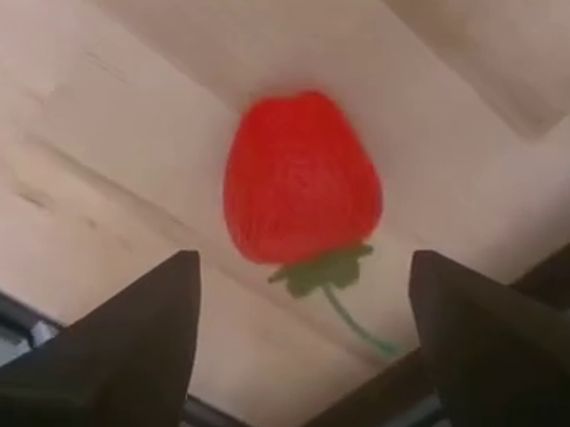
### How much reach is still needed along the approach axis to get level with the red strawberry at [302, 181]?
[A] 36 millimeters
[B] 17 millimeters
[B] 17 millimeters

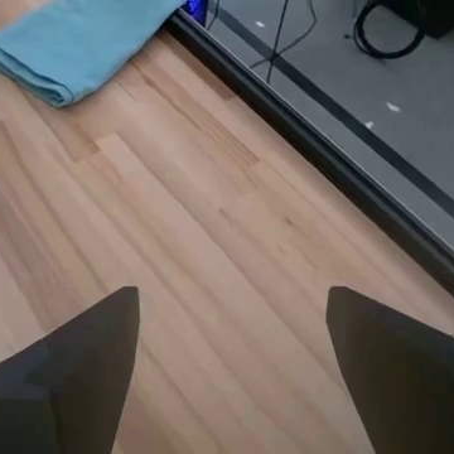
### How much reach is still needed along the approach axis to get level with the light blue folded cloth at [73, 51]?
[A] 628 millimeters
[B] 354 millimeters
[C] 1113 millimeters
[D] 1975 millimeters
[B] 354 millimeters

